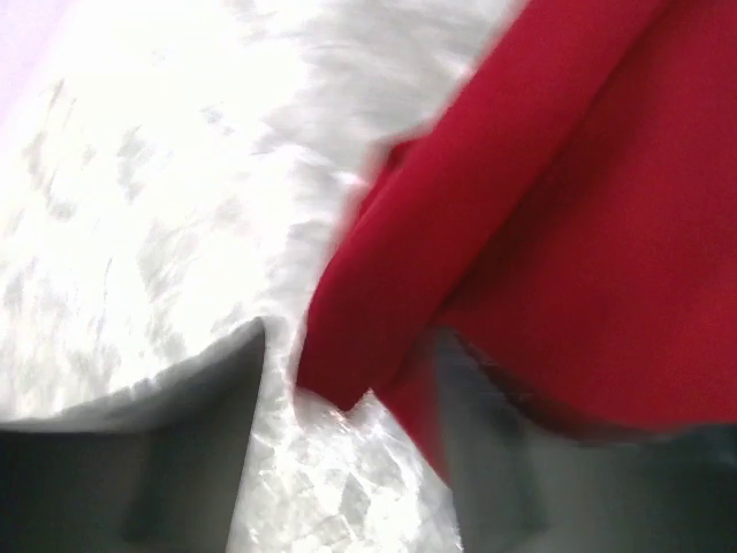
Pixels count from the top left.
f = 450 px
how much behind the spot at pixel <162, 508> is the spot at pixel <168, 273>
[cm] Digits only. 15
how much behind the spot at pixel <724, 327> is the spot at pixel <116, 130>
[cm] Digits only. 9
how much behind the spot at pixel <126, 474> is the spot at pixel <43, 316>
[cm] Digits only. 19
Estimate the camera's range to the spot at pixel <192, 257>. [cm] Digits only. 22
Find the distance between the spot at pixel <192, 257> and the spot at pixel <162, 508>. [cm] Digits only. 16
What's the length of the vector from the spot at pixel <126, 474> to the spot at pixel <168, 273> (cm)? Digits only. 18
